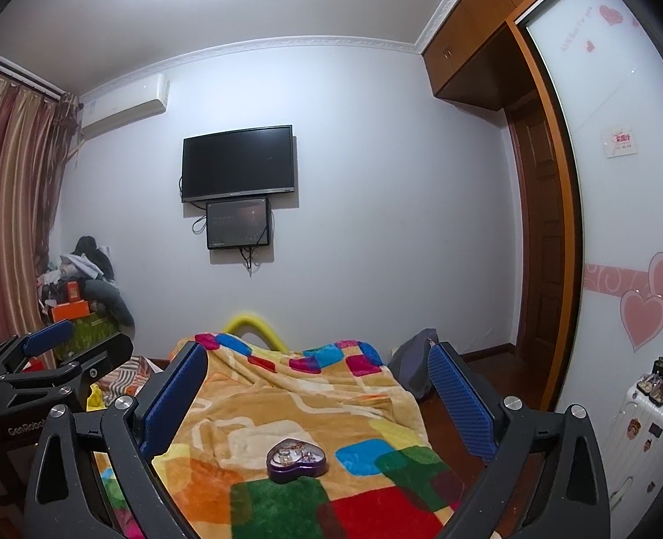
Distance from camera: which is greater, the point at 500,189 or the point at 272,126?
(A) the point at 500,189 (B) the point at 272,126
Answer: A
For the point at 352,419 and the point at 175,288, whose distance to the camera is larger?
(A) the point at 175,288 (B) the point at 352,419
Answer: A
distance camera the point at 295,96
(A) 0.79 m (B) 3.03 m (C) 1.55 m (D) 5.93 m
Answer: C
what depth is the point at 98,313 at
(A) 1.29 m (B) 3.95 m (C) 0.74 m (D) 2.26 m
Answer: A
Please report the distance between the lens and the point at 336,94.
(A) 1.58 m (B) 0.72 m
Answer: A
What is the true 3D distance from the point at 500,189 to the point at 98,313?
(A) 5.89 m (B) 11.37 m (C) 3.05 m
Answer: C
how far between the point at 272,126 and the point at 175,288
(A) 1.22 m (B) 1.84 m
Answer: A
